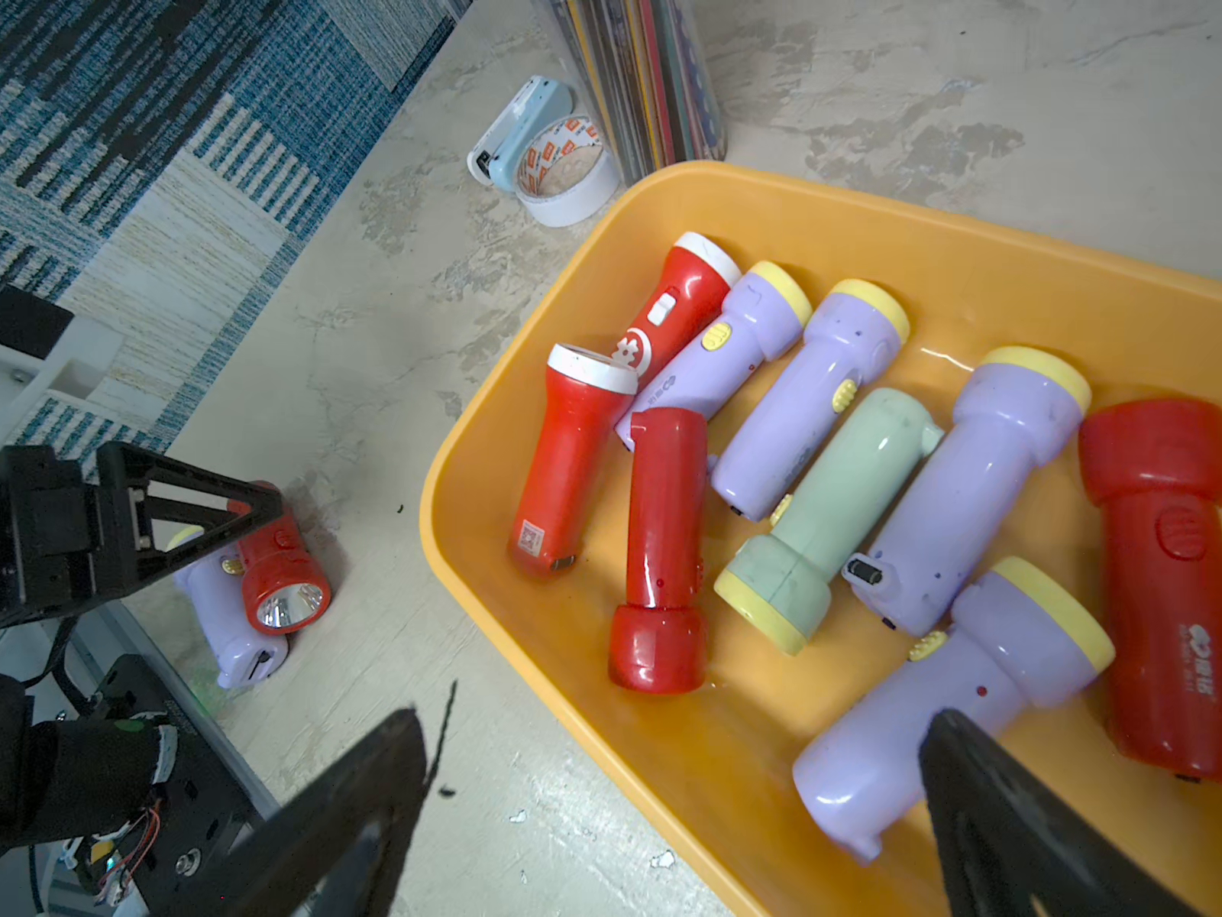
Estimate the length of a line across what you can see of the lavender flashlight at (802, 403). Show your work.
Actual size ≈ 12.0 cm
Edges: (728, 503), (886, 293)
Size in pixels = √((886 − 728)² + (503 − 293)²) = 263 px
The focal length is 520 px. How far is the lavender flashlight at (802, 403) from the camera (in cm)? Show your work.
Depth = focal length × actual size ÷ size in pixels = 520 × 12.0 ÷ 263 = 23.7 cm
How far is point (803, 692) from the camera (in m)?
0.243
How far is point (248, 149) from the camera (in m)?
0.554
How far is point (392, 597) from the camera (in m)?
0.348
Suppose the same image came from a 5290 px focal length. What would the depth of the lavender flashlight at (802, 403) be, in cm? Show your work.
Depth = focal length × actual size ÷ size in pixels = 5290 × 12.0 ÷ 263 = 241.4 cm
